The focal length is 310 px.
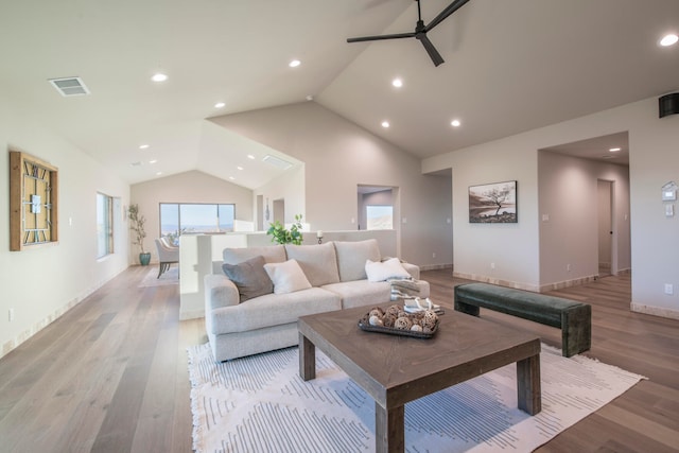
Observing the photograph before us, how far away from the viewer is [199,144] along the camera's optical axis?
7008mm

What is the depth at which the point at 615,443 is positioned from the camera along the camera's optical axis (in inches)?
64.6

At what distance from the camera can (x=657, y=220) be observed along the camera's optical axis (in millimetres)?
3807

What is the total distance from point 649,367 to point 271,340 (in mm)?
3088

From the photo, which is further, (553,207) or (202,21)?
(553,207)

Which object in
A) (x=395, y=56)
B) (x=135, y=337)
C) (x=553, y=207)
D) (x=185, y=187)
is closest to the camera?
(x=135, y=337)

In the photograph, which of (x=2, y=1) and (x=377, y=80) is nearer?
(x=2, y=1)

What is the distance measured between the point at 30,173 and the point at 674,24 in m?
6.48

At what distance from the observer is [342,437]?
5.65 feet

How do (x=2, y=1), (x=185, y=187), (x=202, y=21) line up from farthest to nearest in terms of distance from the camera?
(x=185, y=187) > (x=202, y=21) > (x=2, y=1)

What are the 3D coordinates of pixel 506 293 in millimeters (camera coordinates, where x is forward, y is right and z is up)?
(3213, 1728, -691)

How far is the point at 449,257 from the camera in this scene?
7.99m

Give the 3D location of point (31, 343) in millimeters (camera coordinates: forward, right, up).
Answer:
(3055, -3030, -1147)

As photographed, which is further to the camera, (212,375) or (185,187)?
(185,187)

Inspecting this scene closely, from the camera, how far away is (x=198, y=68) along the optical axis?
3.30 metres

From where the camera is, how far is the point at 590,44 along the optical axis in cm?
331

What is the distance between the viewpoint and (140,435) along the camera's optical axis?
1732mm

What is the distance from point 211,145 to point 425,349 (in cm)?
661

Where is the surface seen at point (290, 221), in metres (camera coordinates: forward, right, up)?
(7.35, -1.17, 0.13)

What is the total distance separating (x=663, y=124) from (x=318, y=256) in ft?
14.5

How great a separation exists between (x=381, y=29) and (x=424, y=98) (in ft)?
4.87

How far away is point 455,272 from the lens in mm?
6648

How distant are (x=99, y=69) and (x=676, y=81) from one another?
5.91 meters
